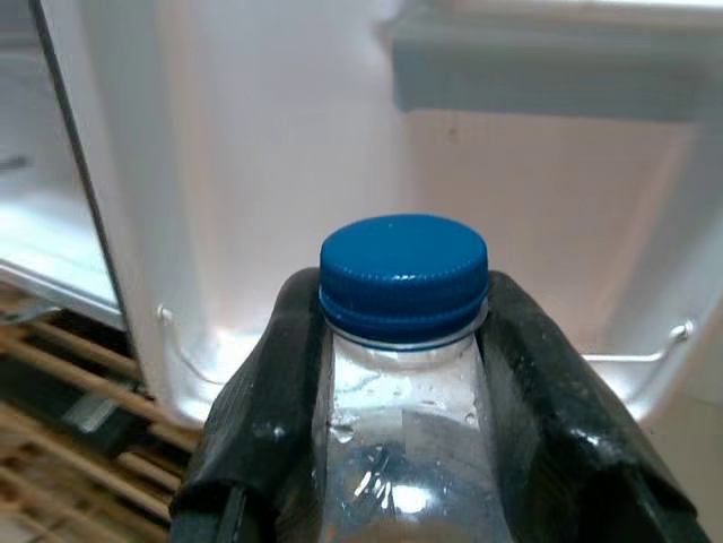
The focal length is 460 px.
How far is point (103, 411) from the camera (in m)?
0.51
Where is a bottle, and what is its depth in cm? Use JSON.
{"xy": [408, 475], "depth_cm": 7.4}
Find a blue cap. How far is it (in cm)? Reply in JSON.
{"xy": [402, 276], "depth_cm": 6.7}
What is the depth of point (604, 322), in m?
0.29
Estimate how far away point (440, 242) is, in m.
0.08
